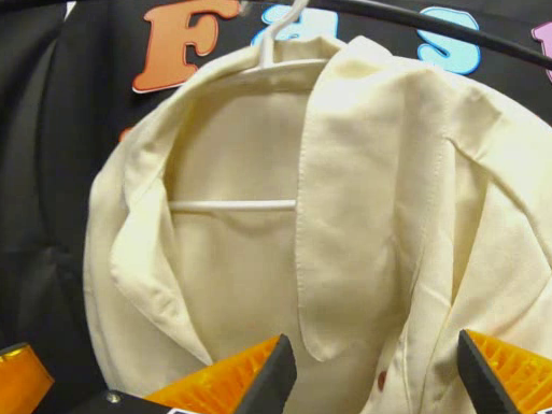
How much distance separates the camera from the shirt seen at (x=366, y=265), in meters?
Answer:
0.189 metres
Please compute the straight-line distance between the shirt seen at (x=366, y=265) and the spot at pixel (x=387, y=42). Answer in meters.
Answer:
0.835 metres
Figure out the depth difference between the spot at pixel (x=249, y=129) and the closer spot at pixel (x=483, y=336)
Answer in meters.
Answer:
0.128 metres
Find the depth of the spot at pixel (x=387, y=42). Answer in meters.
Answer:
0.786 metres
